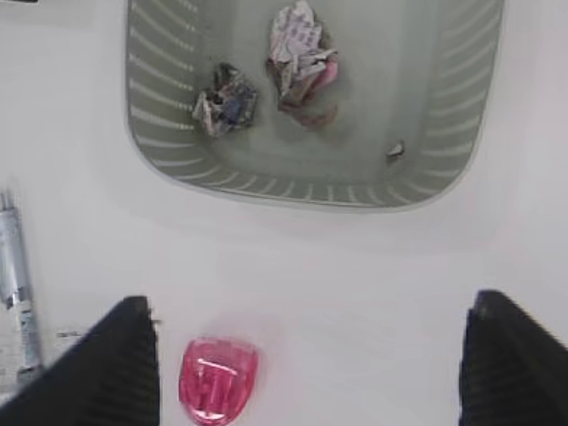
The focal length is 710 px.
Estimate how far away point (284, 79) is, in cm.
37.4
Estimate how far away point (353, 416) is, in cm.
36.9
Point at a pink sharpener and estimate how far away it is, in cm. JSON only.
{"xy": [220, 367], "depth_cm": 35.7}
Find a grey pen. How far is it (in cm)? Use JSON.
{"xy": [7, 246], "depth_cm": 37.4}
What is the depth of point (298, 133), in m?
0.38
